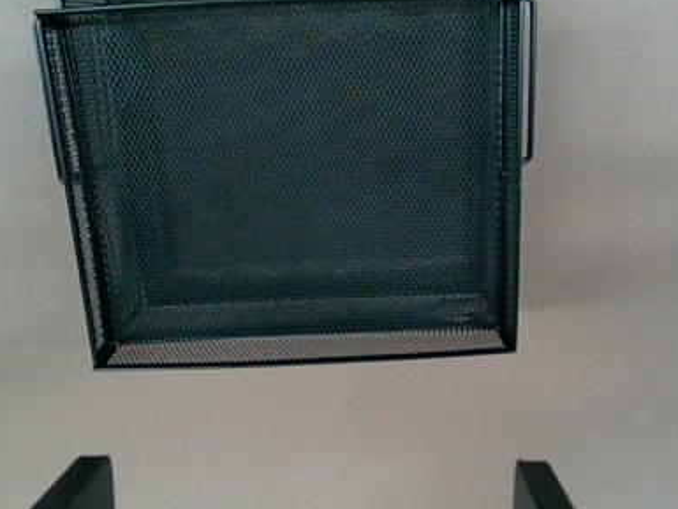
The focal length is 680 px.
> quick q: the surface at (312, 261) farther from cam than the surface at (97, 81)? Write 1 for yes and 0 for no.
1
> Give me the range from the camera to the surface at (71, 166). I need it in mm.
381mm
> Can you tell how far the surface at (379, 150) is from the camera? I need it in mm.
483mm
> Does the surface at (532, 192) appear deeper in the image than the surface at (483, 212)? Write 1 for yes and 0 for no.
1
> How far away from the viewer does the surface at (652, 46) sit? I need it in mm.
484mm
